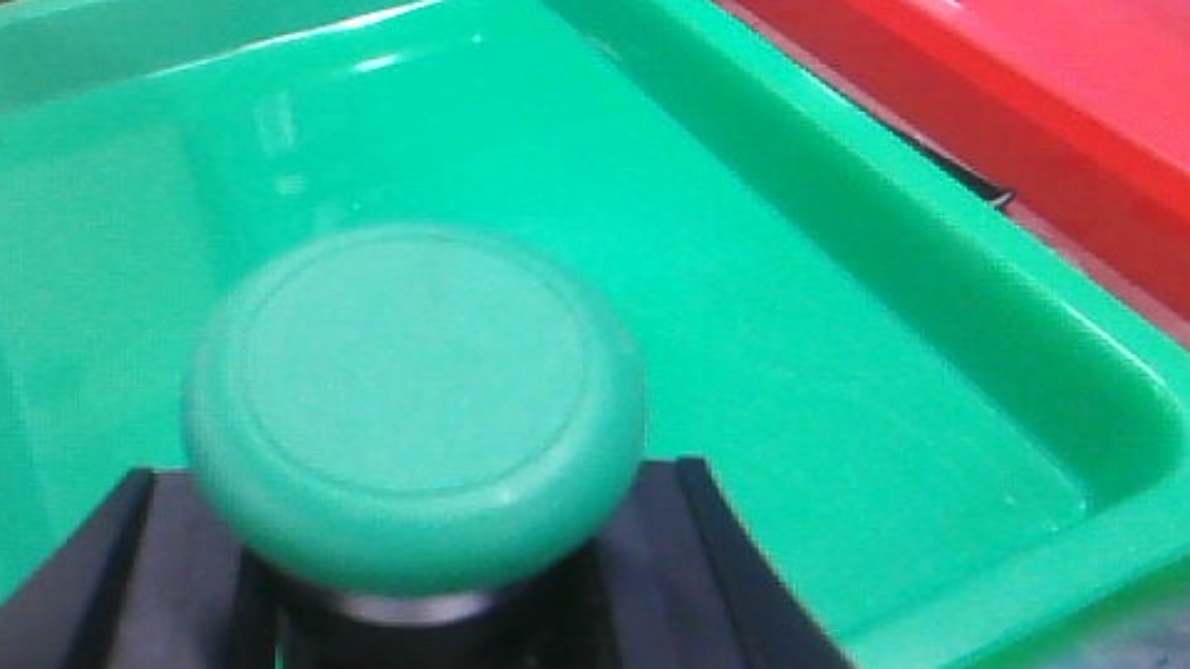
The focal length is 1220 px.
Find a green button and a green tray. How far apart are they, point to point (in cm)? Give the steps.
Green button: at (415, 402), depth ≈ 9.0 cm
Green tray: at (816, 179), depth ≈ 34.0 cm
Difference in the image plane ≈ 11.5 cm
Depth difference = 34.0 - 9.0 = 25.0 cm
Straight-line distance = √(difference in the image plane² + depth difference²) = √(11.5² + 25.0²) = 27.5 cm
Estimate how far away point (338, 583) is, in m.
0.086
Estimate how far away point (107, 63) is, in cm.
42.5
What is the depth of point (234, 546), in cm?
9.8
